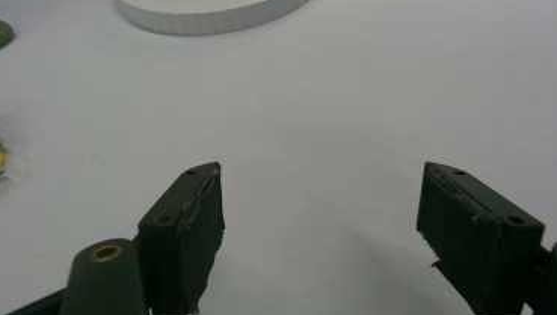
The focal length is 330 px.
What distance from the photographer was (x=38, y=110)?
193 millimetres

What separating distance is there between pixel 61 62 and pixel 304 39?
0.159 meters

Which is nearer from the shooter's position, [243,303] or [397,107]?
[243,303]

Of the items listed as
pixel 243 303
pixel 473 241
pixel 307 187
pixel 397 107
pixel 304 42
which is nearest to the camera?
pixel 473 241

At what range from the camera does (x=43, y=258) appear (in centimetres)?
13.5

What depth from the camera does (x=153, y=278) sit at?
6.7cm

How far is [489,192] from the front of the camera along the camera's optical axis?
0.075m

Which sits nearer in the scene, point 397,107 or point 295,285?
point 295,285

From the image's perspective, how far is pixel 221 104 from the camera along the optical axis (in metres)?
0.180

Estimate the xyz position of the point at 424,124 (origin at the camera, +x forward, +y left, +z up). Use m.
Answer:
(0.158, -0.072, 0.016)

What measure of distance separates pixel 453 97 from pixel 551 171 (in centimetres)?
5.6

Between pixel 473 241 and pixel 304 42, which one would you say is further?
pixel 304 42

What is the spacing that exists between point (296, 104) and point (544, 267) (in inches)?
5.14

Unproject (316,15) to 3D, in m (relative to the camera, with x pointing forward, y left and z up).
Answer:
(0.226, -0.026, 0.097)

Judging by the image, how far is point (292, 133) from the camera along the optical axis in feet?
0.533

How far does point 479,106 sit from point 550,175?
46 mm

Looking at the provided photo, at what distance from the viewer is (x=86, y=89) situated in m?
0.200

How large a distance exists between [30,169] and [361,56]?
18.6 centimetres

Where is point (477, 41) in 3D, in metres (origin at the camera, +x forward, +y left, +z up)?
(0.193, -0.120, 0.070)

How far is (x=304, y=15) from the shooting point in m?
0.227

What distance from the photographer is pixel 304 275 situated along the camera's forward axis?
12.0cm

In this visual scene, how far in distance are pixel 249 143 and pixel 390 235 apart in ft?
0.253

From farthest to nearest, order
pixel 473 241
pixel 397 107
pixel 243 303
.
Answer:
pixel 397 107
pixel 243 303
pixel 473 241
